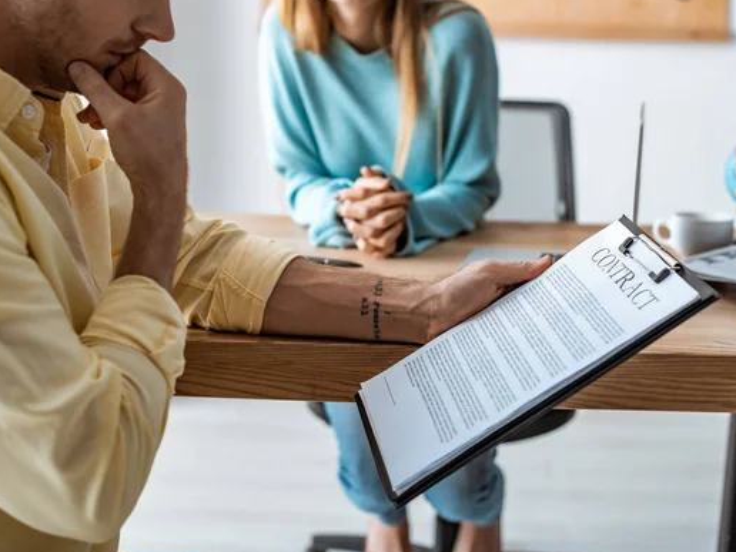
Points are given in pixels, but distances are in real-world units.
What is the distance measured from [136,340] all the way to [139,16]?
27cm

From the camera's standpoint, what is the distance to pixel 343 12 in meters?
1.66

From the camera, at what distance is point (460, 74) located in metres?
1.65

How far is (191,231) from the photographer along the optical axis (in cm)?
109

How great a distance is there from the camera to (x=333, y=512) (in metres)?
2.22

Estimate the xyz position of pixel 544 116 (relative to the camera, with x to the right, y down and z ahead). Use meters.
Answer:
(0.35, -0.32, 1.96)

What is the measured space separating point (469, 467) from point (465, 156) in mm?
512

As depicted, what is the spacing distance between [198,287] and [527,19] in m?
2.31

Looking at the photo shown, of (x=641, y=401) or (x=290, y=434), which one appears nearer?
(x=641, y=401)

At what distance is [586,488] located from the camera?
232 cm

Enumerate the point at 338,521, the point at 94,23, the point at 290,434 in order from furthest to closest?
the point at 290,434, the point at 338,521, the point at 94,23

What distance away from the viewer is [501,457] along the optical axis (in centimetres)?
248

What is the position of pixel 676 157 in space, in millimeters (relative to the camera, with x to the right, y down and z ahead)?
(1008, -386, 3236)

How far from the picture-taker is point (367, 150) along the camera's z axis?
1.76 metres

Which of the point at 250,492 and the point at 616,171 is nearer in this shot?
the point at 250,492

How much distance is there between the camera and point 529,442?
2.56 m

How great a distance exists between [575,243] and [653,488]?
42.1 inches

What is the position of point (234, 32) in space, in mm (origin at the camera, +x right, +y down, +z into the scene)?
(-414, -757, 3059)

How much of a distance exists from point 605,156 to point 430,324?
241 centimetres

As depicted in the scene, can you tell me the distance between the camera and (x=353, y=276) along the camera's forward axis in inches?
42.1

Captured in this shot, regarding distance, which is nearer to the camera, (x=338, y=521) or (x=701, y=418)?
(x=338, y=521)

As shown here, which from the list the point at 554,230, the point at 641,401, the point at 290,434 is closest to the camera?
the point at 641,401

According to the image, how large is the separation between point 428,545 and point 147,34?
152 cm
